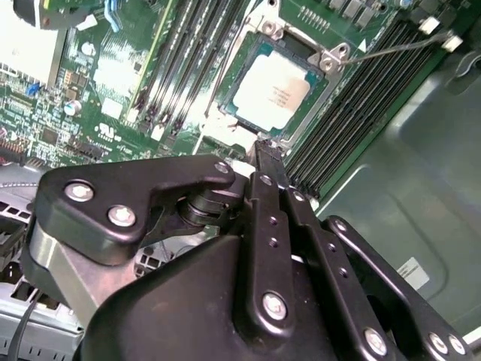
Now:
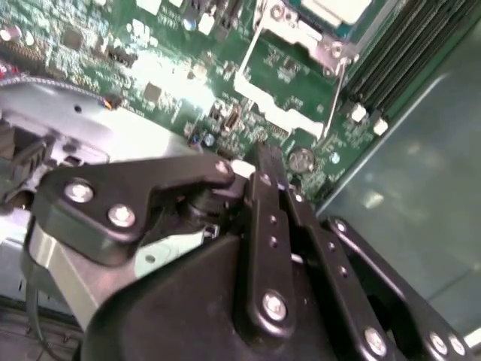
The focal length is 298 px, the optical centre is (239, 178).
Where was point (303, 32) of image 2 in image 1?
[241, 135]
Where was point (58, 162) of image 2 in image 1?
hidden
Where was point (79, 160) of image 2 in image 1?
hidden
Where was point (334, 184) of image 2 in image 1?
hidden
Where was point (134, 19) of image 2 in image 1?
[100, 123]
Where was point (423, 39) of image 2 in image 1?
[344, 136]
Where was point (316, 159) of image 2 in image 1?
hidden
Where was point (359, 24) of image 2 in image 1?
[288, 127]
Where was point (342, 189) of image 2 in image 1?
hidden
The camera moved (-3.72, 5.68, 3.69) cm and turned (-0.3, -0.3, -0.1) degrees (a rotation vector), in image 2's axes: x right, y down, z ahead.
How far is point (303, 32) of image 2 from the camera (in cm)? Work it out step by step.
Match in image 1: (241, 135)
Lens distortion: small
With the camera's turn undone = (241, 135) rotated by (0.3, 0.3, 0.1) degrees = (243, 133)
Shift in y = 133 - 32 = 101 px
Pixels from centre = 133 - 178 = -45 px
Depth = (focal length * move down - pixels from centre * move ahead) / shift = (298 * 5.68 - (-45) * 3.69) / 101 = (1692.64 - (-166.05)) / 101 = 1858.69 / 101 = 18.4 cm
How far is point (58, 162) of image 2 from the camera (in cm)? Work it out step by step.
Match in image 1: hidden, so can't triangulate
Depth by eye: about 23.1 cm
